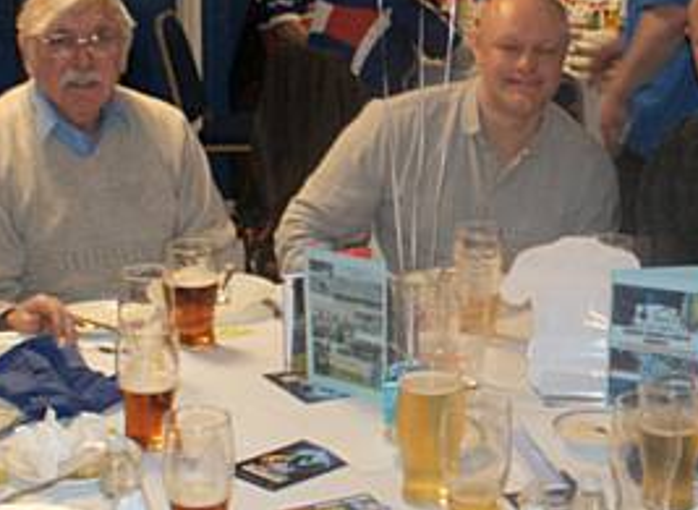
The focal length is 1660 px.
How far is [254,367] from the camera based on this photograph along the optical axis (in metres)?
2.66

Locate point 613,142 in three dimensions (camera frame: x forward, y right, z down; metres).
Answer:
(4.26, 0.68, -0.29)

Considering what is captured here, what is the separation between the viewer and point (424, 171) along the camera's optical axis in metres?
3.33

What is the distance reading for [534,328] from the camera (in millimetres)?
2523

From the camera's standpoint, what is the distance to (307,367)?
2.58m

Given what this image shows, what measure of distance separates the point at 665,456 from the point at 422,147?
1393 millimetres

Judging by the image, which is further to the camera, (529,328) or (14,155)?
(14,155)

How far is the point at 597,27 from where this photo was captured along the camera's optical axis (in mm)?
6989

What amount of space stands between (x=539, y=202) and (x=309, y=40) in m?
3.13

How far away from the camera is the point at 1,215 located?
127 inches

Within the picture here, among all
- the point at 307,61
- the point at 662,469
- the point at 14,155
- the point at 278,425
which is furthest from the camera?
the point at 307,61

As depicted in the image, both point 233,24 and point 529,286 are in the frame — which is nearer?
point 529,286

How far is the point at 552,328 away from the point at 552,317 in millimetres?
17

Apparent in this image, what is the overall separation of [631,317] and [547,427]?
0.73ft

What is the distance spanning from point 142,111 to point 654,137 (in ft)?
4.76

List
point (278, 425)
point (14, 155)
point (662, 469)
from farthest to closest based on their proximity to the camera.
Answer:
point (14, 155), point (278, 425), point (662, 469)

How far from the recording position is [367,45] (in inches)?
237

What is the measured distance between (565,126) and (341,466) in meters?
1.31

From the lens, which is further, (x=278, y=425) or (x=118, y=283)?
(x=118, y=283)

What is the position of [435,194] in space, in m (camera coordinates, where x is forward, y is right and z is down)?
(3.32, 0.17, -0.12)

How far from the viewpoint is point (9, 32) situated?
6.88m

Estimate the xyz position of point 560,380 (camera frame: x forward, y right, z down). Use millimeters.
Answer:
(2510, 320, 191)

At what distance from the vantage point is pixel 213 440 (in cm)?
194
